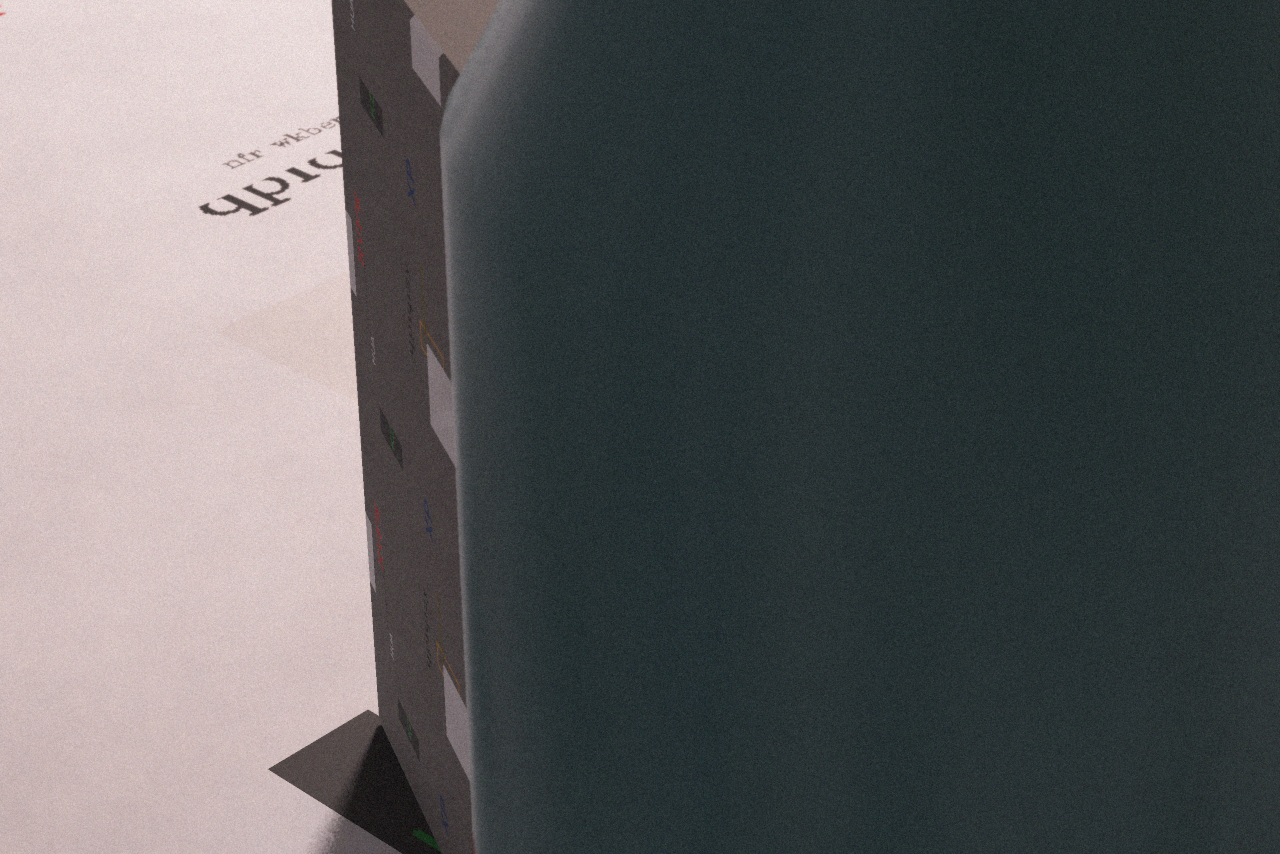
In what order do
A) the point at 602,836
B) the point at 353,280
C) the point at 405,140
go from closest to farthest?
the point at 602,836, the point at 405,140, the point at 353,280

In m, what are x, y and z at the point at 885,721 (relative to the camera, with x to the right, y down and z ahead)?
(0.020, 0.024, 0.225)

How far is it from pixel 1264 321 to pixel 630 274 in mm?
48

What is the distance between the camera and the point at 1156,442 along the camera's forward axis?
0.213 meters

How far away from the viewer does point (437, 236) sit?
43.8cm

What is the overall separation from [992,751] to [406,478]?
276mm

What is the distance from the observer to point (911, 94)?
0.207 metres

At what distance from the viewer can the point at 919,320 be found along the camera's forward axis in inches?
8.18

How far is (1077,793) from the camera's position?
229mm

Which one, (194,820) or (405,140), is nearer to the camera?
(405,140)

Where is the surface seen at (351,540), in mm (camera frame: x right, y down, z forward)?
(-63, 25, 616)

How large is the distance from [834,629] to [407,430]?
0.269 meters

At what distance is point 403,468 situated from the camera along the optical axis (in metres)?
0.493

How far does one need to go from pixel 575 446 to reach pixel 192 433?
441mm

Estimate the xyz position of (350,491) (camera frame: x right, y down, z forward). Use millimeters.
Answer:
(-65, 15, 634)

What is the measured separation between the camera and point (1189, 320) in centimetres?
21.0

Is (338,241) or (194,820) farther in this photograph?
(338,241)

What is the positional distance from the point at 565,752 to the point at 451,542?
0.733ft

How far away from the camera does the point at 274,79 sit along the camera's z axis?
32.86 inches

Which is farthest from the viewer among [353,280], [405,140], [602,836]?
[353,280]

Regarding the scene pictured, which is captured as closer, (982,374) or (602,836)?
(982,374)

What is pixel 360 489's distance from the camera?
2.082 feet
